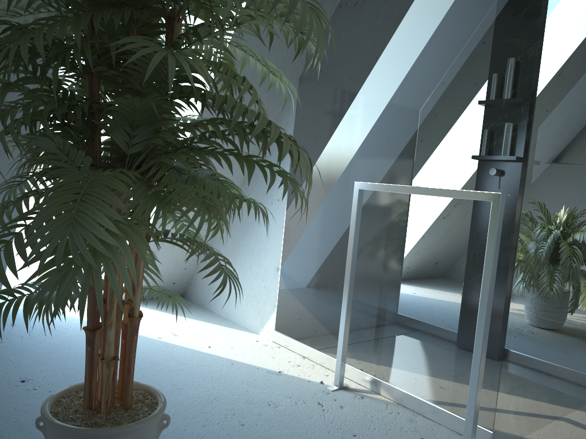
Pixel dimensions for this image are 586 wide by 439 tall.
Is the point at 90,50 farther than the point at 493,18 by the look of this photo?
No

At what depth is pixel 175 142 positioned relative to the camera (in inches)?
38.7

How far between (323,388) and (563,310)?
130 centimetres

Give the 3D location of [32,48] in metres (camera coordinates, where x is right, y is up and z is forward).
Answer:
(-0.55, 0.36, 1.07)

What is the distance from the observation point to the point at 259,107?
1069 millimetres

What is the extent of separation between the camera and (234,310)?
2.94 m

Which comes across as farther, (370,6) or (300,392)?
(370,6)

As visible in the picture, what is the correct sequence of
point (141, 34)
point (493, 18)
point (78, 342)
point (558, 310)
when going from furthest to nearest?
point (558, 310) > point (78, 342) > point (493, 18) > point (141, 34)

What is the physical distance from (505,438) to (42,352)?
74.4 inches

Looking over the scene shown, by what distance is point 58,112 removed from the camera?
100 cm

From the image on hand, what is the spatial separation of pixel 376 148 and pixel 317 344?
0.95m

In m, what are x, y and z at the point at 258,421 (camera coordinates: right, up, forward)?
(-0.12, -0.70, 1.75)

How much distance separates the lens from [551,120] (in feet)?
8.44

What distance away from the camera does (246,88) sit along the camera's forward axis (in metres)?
1.08

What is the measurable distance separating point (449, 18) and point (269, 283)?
1522 millimetres

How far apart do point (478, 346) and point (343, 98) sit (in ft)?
4.04

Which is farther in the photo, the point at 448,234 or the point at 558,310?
the point at 558,310

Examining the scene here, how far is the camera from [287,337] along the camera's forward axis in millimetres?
2553

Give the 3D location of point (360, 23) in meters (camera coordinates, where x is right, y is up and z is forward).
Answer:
(0.30, 0.87, 2.24)

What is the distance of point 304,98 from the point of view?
2.52m

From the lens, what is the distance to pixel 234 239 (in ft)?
9.70

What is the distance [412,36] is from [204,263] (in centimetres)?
188

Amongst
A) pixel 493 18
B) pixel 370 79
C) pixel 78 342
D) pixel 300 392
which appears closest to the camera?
pixel 493 18
